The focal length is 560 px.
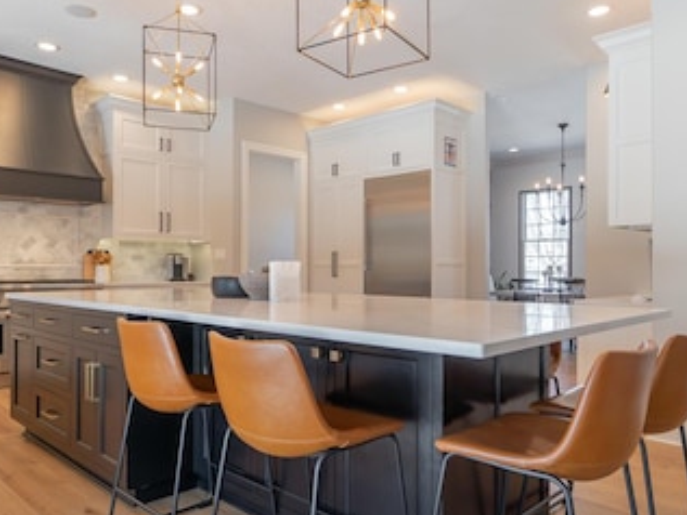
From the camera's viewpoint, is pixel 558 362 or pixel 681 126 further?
pixel 558 362

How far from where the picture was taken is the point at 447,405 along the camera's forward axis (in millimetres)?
1647

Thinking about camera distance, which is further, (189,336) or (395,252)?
(395,252)

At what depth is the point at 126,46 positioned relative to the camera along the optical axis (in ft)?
14.5

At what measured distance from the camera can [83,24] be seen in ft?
13.2

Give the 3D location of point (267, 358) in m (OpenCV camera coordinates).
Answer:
(-0.19, 0.25, 1.37)

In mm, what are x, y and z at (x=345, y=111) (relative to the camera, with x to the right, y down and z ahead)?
(5, -1689, 6454)

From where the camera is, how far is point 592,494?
247cm

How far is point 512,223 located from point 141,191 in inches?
274

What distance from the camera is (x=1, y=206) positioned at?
4.87 meters

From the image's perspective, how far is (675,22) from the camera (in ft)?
10.7

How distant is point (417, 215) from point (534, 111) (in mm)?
2332

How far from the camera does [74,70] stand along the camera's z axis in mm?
4948

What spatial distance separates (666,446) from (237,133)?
461 centimetres

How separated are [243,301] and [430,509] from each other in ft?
3.85

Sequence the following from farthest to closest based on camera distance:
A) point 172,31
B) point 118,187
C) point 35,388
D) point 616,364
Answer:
point 118,187 > point 172,31 > point 35,388 > point 616,364

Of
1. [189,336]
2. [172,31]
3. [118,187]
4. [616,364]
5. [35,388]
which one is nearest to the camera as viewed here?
[616,364]

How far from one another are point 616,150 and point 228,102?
375 centimetres

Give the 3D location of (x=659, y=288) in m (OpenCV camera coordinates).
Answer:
(1.79, 0.18, 3.28)

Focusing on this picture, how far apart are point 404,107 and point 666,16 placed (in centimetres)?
270

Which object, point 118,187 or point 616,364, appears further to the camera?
point 118,187

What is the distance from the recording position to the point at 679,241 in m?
3.23

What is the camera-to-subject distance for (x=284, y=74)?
5.12 meters
